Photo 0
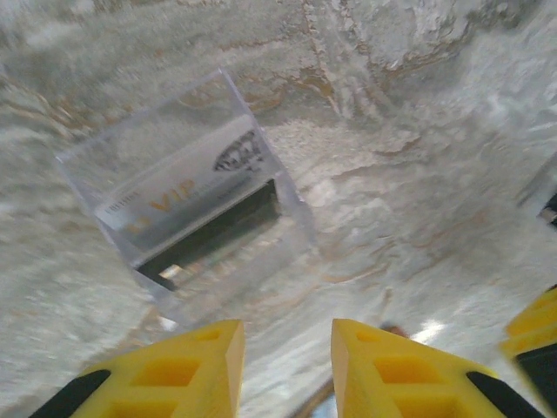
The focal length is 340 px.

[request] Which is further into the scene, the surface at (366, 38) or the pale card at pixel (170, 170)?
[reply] surface at (366, 38)
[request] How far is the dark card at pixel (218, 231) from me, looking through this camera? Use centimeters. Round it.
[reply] 20
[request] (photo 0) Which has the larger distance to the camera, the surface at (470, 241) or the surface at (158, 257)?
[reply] surface at (470, 241)
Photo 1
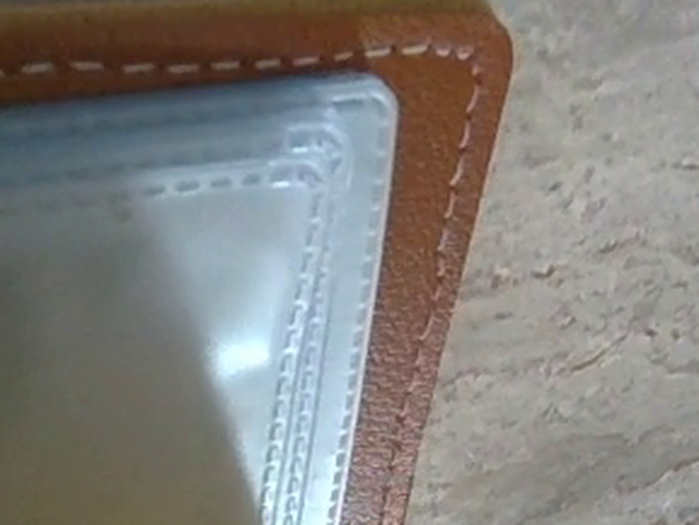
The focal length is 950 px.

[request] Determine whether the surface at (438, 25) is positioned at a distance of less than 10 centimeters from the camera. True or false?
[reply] True.
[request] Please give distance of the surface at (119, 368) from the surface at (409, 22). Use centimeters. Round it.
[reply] 3
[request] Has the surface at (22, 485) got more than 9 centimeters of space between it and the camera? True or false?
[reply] False.
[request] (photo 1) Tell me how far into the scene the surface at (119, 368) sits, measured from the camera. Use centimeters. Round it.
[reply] 7
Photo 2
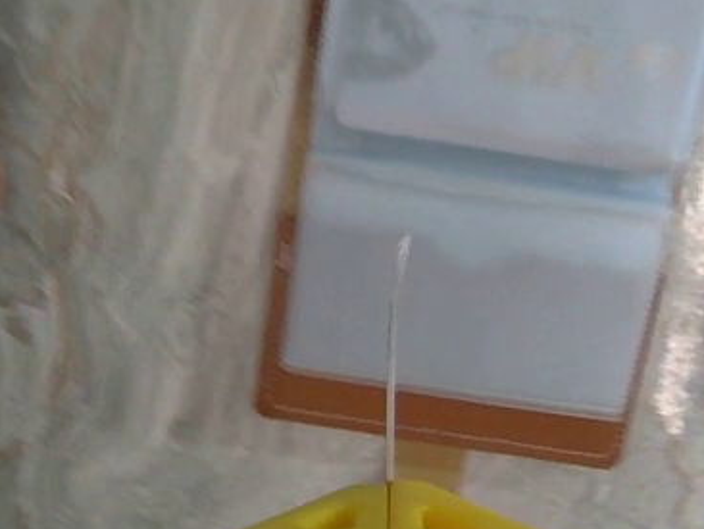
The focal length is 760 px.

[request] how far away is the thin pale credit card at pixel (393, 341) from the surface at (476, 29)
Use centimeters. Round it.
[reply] 8
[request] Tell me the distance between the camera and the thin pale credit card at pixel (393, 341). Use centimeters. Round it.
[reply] 20
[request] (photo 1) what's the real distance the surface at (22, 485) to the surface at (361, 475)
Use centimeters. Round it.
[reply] 4
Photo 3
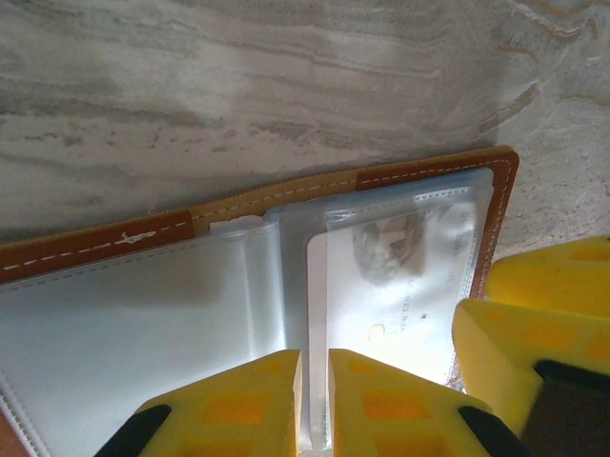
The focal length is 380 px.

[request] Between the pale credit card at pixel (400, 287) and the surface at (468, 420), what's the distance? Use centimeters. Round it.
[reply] 5
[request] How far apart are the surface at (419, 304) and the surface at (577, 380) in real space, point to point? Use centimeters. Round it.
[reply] 5
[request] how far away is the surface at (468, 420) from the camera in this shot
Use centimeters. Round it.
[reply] 6
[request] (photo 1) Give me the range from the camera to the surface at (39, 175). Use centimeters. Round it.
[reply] 6
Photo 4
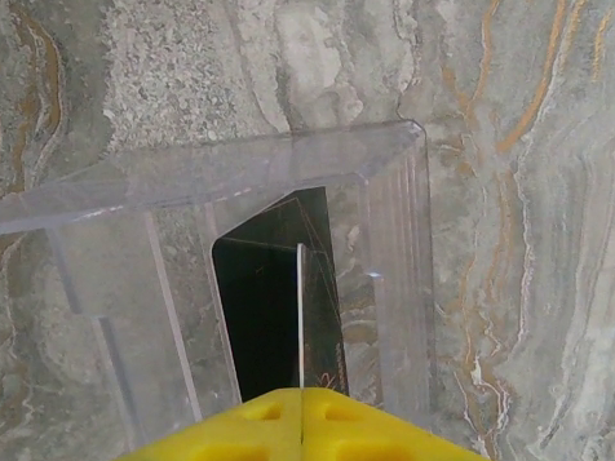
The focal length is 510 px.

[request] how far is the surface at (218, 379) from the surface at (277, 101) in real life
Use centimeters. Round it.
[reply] 10
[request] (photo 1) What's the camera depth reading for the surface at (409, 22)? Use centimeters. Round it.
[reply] 7
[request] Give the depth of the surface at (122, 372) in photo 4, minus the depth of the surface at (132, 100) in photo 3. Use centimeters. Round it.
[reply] 12
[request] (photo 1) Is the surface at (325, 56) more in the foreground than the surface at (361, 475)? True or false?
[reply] True.
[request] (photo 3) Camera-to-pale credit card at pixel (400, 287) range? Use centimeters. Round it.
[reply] 11
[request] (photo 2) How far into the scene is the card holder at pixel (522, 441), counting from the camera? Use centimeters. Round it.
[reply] 21
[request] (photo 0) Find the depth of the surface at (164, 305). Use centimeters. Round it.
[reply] 23
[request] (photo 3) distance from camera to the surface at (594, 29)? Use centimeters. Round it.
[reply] 11
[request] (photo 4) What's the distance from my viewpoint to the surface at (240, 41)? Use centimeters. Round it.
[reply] 14
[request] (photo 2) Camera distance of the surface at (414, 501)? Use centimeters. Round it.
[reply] 8
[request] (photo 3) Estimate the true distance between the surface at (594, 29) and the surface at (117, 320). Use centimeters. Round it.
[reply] 16
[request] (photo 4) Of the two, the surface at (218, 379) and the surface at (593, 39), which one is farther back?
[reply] surface at (218, 379)
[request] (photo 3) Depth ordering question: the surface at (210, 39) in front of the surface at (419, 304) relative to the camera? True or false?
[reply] True.
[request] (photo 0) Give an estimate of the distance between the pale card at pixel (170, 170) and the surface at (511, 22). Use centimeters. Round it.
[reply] 32
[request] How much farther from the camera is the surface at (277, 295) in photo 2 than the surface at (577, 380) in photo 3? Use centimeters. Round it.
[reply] 14
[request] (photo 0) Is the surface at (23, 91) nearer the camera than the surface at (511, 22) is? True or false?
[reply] True.
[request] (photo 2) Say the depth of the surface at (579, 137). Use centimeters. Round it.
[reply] 19
